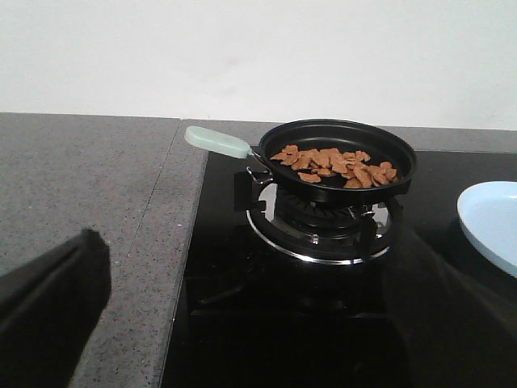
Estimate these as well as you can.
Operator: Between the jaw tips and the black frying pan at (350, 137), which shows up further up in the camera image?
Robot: The black frying pan at (350, 137).
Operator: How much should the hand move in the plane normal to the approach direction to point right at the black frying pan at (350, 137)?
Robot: Right 11.8 cm, then down 5.2 cm.
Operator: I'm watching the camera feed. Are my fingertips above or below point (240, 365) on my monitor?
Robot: Above.
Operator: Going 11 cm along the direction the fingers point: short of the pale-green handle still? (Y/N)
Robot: Y.
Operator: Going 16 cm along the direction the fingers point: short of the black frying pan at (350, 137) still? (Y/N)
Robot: Y.
